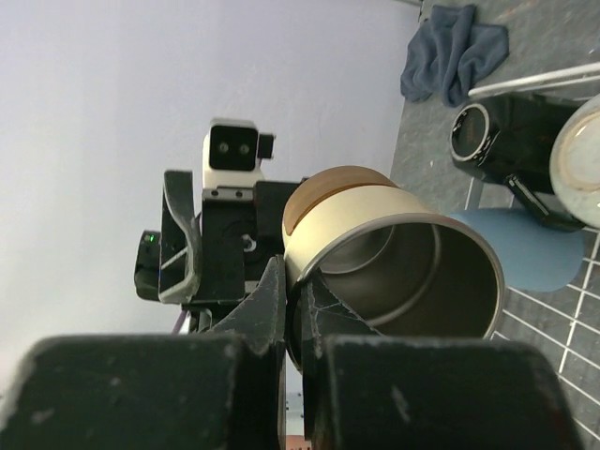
Question: What's the camera's distance to point (x=295, y=88)? Measure in mm.
Answer: 767 mm

Question: distance camera point (x=338, y=205)
Measure in mm.
Answer: 129 mm

Question: depth from camera for point (x=21, y=181)
Measure in mm.
Answer: 700 mm

Question: depth from camera for point (x=119, y=159)
Measure in mm.
Answer: 728 mm

